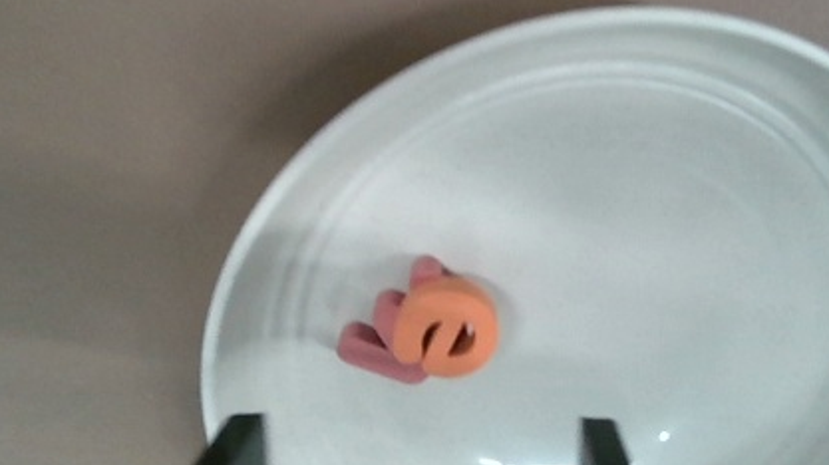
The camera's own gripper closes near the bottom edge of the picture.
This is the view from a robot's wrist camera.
The depth of the plate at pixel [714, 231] is 20.3 centimeters.
Before approaching the plate, the arm must first move 7.4 centimeters to the right and 4.0 centimeters up.
